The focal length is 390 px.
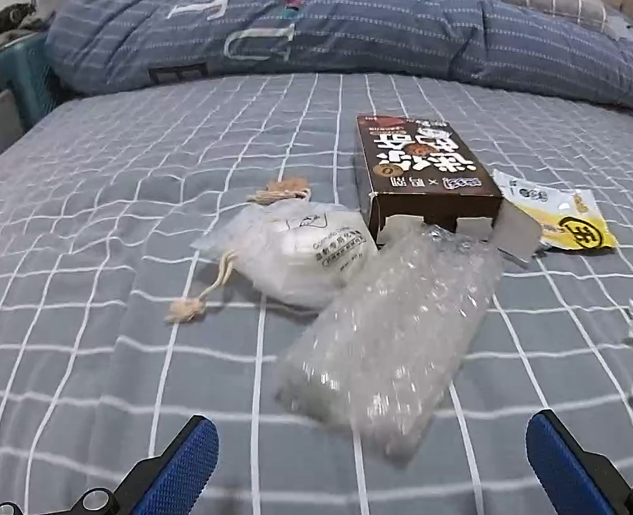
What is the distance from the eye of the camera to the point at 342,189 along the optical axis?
330 millimetres

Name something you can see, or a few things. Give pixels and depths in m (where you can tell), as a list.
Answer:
- white drawstring pouch (299, 261): 0.213 m
- rolled blue duvet (374, 36): 0.682 m
- open brown box (424, 174): 0.256 m
- yellow wrapper (568, 218): 0.285 m
- clear bubble-wrap bag (393, 336)

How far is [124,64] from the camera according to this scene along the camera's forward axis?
772 millimetres

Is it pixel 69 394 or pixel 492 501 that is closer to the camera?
pixel 492 501

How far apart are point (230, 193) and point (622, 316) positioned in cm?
32.5

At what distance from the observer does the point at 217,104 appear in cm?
61.2

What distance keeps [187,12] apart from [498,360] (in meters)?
0.91

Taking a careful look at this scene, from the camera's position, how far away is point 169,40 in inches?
28.80

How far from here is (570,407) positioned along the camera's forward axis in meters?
0.15

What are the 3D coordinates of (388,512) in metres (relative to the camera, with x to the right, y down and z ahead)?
(0.027, 0.102, 0.129)

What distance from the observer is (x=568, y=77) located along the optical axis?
67.9 cm

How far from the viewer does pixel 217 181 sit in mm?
354

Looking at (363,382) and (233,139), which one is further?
(233,139)

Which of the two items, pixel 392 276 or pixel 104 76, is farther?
pixel 104 76

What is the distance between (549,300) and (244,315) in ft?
0.64

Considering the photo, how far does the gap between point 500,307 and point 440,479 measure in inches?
4.76

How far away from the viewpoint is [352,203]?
313mm

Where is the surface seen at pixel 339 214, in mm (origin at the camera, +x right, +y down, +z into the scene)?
(14, -27, 242)
